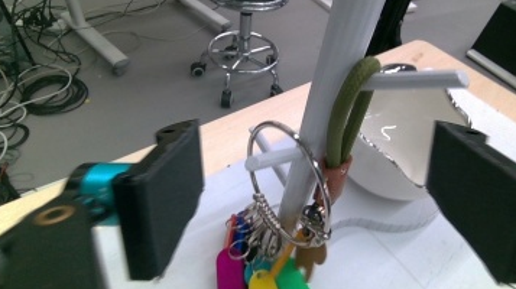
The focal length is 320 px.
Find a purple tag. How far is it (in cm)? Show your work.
Location: (230, 266)
Edges: (217, 273), (243, 273)
Size in pixels = 243 - 217 = 26 px
Physical size ≈ 2.0 cm
Depth = focal length * physical size / size in pixels = 320 * 2.0 / 26 = 24.6 cm
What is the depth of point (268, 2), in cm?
108.7
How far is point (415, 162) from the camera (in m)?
0.33
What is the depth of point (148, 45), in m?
1.54
